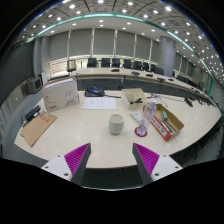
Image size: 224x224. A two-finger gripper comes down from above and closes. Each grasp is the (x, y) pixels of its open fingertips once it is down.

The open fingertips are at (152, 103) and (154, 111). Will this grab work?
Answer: Yes

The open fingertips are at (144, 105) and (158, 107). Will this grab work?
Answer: Yes

